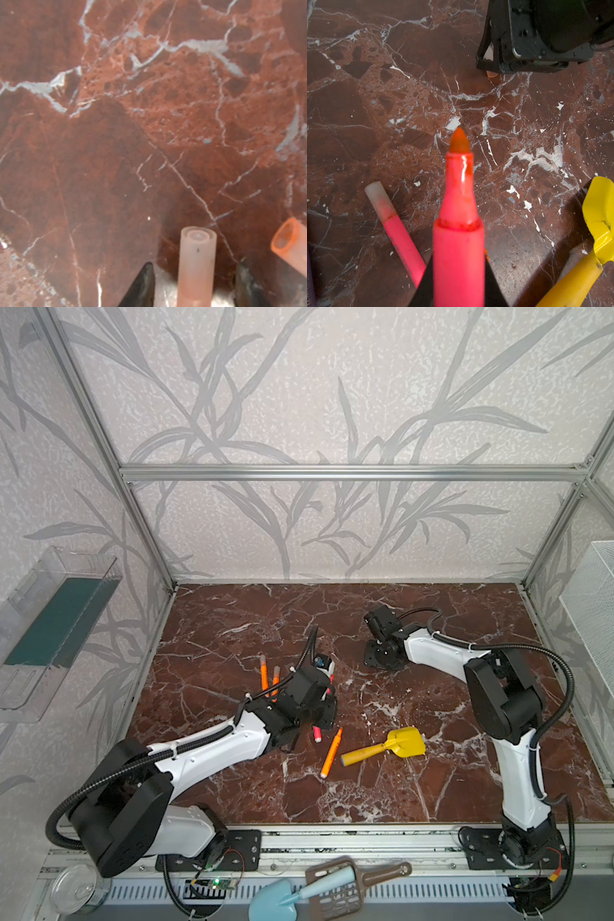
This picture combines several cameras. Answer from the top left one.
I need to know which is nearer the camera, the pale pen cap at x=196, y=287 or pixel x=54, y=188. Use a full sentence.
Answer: In the depth comparison of the pale pen cap at x=196, y=287 and pixel x=54, y=188, the closer one is the pale pen cap at x=196, y=287.
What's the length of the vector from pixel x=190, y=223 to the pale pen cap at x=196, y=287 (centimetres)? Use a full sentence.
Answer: Measured point to point, pixel x=190, y=223 and the pale pen cap at x=196, y=287 are 2.5 centimetres apart.
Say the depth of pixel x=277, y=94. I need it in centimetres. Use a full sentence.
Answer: Pixel x=277, y=94 sits 8.2 centimetres from the camera.
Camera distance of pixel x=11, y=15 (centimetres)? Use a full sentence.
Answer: Seen from the camera, pixel x=11, y=15 lies at a depth of 12.6 centimetres.
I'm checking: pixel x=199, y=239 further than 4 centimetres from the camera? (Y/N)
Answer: Y.
